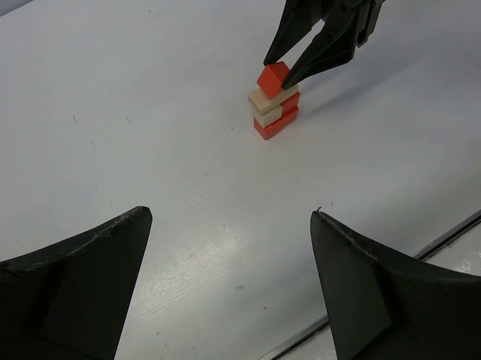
Query: Consider the metal strip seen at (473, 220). Is the pale tan block seen at (273, 115) to its right or its left in the image?
Result: Left.
Query: Tell me whether the metal strip is left or right of the red roof-shaped block seen at (269, 82) in the image.
Result: Right.
Query: Is the red roof-shaped block seen at (269, 82) more than 2 centimeters wide?
Result: Yes.
Query: Down or up: in the picture, where is the red roof-shaped block seen at (269, 82) compared with the metal strip?
Result: Up.
